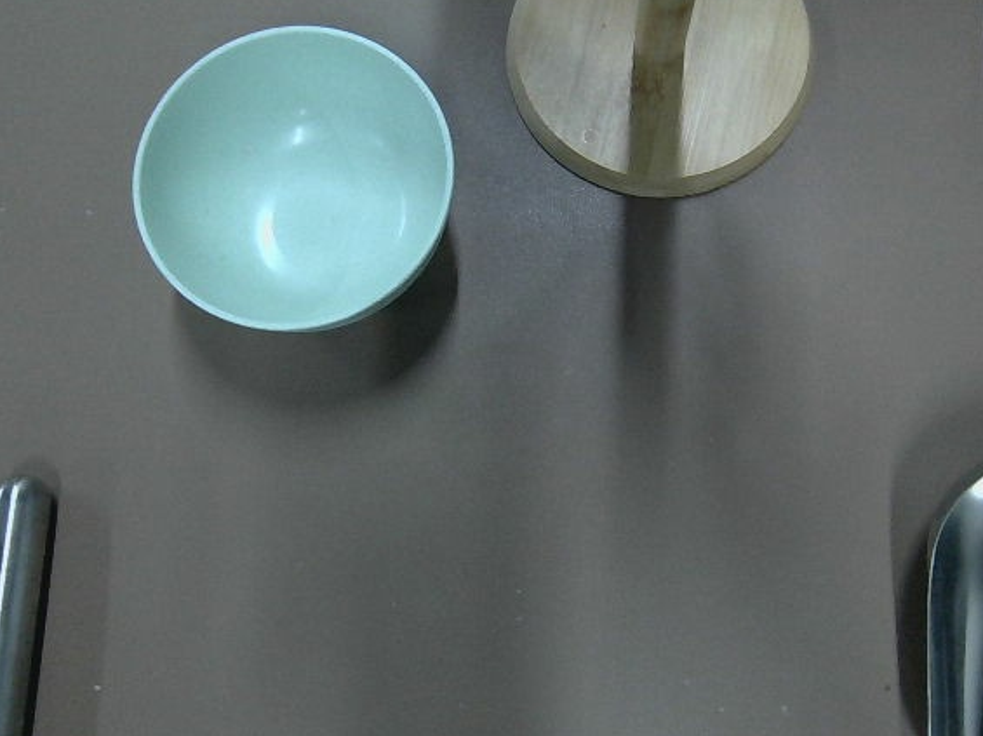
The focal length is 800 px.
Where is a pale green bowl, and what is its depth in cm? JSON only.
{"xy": [293, 171], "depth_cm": 38.3}
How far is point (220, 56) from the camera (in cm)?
34.4
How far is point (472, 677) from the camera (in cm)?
35.3
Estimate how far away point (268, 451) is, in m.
0.372
